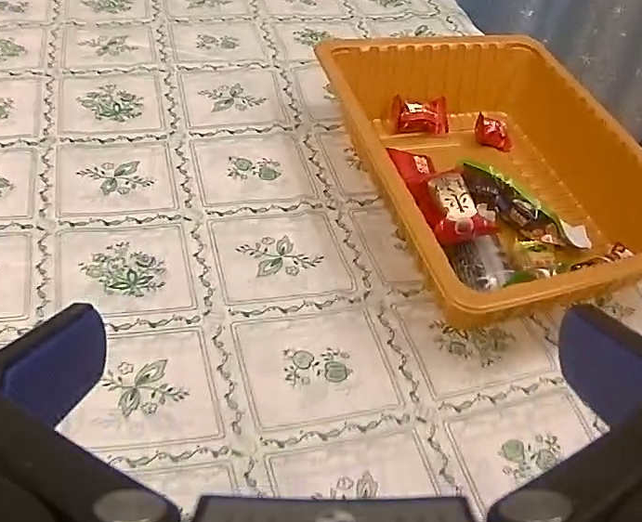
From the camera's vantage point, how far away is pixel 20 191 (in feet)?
1.476

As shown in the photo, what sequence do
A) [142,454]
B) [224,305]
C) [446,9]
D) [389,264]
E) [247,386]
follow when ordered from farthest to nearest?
1. [446,9]
2. [389,264]
3. [224,305]
4. [247,386]
5. [142,454]

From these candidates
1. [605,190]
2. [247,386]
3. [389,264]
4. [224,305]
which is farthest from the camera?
[605,190]

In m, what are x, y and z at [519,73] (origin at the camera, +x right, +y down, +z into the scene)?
(0.176, -0.162, 0.578)

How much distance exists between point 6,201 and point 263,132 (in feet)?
0.671

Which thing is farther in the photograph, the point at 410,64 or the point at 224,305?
the point at 410,64

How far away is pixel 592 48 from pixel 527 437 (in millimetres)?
1222

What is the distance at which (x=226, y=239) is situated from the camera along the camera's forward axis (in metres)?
0.451

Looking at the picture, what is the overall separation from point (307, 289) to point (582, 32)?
117.3 cm

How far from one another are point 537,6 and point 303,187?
2.612 ft

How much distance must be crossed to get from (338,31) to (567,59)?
3.021ft

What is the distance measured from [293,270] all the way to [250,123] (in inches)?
6.04

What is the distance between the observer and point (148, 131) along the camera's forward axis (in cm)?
51.3

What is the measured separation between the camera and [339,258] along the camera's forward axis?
17.93 inches

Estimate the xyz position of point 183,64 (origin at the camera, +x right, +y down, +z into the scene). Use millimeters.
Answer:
(-120, -168, 577)

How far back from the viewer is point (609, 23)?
1.314 m

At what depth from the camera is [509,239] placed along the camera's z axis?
47.6 cm

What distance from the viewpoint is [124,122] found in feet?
1.696

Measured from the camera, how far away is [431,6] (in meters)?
0.719

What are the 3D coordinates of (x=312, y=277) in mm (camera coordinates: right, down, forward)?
(-5, 10, 440)

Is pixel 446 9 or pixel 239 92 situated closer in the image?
pixel 239 92

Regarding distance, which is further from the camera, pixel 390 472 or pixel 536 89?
pixel 536 89

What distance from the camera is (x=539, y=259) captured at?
453mm
